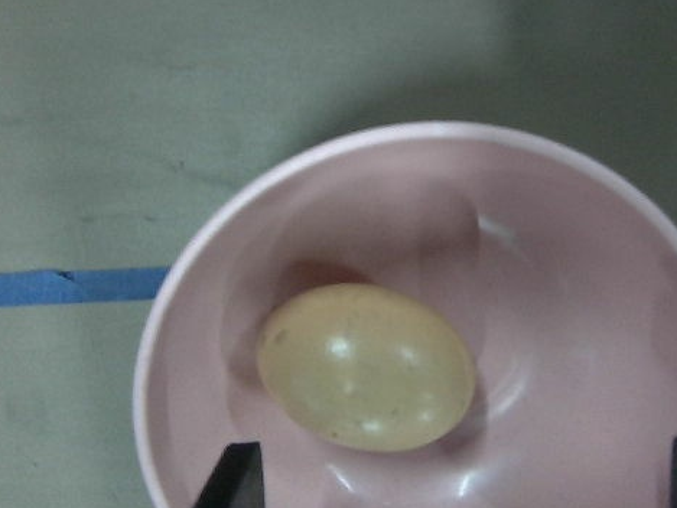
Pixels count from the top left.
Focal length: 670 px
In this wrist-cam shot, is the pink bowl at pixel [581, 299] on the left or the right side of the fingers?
I'd say right.
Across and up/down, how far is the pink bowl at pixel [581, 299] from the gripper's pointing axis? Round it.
Move 4 centimetres right and 3 centimetres up.
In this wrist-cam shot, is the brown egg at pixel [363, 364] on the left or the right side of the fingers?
I'd say left.
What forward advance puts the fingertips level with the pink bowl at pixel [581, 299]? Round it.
I'd say 3 centimetres.
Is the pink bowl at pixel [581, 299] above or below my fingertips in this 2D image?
In the 2D image, the pink bowl at pixel [581, 299] is above the fingertips.
